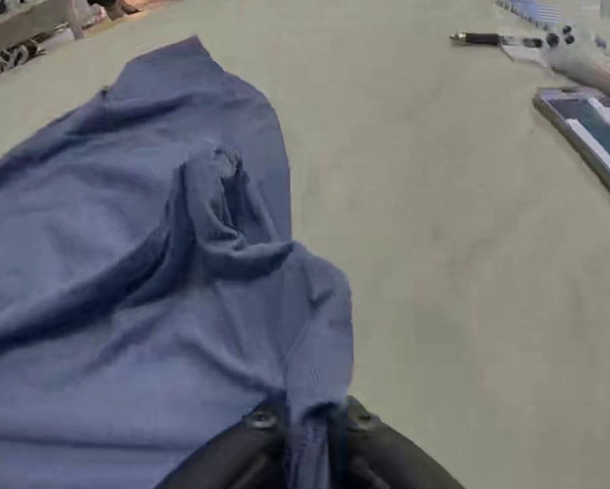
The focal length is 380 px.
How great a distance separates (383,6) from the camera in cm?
46.3

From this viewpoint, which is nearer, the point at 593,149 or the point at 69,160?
the point at 593,149

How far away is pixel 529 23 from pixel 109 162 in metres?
0.515

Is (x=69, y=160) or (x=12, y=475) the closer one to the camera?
(x=12, y=475)

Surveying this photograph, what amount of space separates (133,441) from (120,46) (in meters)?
0.699

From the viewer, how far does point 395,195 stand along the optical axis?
0.669ft

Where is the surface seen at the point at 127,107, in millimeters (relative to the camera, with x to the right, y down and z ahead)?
(-147, -112, 276)

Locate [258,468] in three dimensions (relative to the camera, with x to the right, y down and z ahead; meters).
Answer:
(-0.010, 0.049, 0.073)

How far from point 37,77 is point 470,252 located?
865 mm

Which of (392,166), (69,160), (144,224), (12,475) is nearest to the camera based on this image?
(12,475)

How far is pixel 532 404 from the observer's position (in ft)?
0.399

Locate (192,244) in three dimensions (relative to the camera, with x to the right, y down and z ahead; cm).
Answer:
(-5.2, 0.0, 17.1)

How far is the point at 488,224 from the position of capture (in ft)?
0.594

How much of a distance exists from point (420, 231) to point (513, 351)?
0.075m

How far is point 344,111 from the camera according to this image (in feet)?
0.883

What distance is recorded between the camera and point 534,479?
104mm

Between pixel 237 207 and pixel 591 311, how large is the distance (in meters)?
0.178

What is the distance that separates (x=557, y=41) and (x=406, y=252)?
0.312 metres

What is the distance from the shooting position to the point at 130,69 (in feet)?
1.112

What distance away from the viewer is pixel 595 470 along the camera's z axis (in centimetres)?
9.8

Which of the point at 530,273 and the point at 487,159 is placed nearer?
the point at 530,273

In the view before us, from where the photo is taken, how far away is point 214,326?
147mm

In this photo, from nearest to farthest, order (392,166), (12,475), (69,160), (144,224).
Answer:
1. (12,475)
2. (144,224)
3. (392,166)
4. (69,160)
